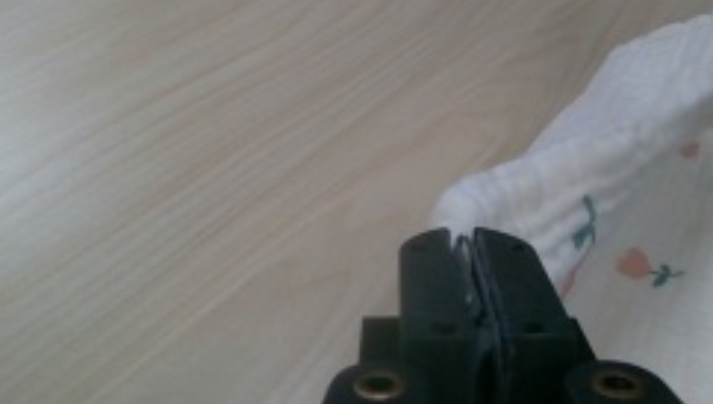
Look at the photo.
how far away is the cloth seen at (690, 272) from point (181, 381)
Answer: Looks like 206 mm.
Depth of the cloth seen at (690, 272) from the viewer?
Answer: I'd estimate 258 mm.
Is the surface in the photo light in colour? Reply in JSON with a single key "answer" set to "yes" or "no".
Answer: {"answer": "yes"}
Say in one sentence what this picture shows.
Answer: A black gripper is over a pale wood-grain surface, next to a white cloth with a printed pattern.
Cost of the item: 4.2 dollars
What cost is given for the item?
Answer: 4.2 dollars
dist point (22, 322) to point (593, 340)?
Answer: I'd say 202 mm.
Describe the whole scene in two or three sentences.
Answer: A pale surface with a wood-grain look fills most of the view. A white cloth with small reddish and green printed shapes lies on the right side. The dark jaws of a gripper reach in from the bottom, close to the edge of the cloth.
